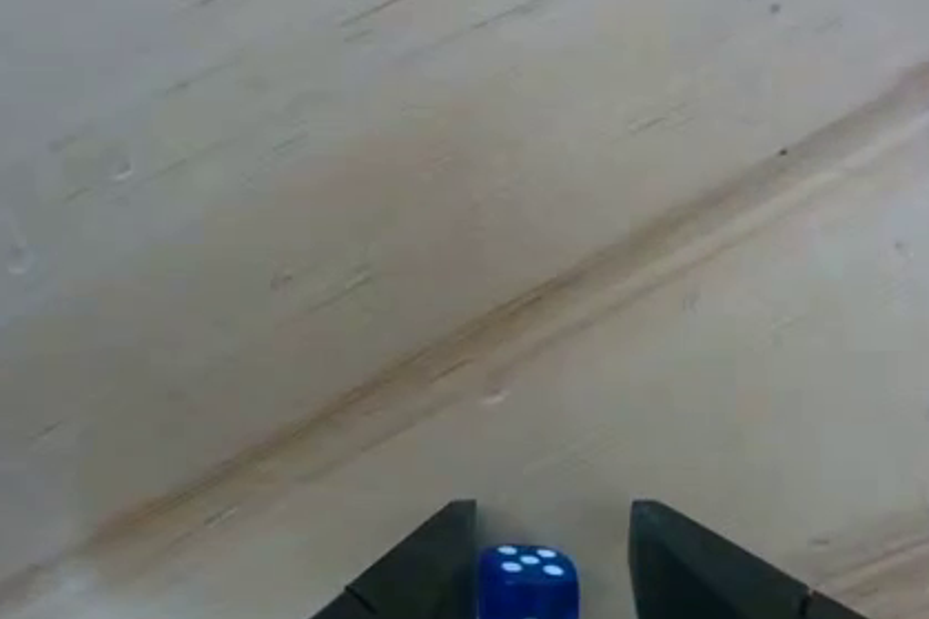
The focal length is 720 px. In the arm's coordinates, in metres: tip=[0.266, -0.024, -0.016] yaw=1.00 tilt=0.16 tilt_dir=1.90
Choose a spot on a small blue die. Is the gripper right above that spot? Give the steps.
Small blue die: pixel (528, 611)
Spot straight below the gripper: (559, 524)
Gap right in the picture ≈ -0.006 m
Gap up in the picture ≈ -0.009 m
Picture right, in the arm's axes = (cos(yaw), sin(yaw)) = (cos(1.00), sin(1.00)) = (0.540, 0.841)
Picture up, in the arm's axes = (-sin(yaw), cos(yaw)) = (-0.841, 0.540)
Move = gap right × picture right + gap up × picture up = -0.006 × (0.540, 0.841) + (-0.009) × (-0.841, 0.540) = (0.004, -0.010) m
New position = tip + move = (0.266, -0.024) + (0.004, -0.010) = (0.270, -0.034) m
Distance to move = √(0.004² + (-0.010)²) = 0.011 m
Lined up (within 0.02 m)? 0.011 < 0.02, so yes
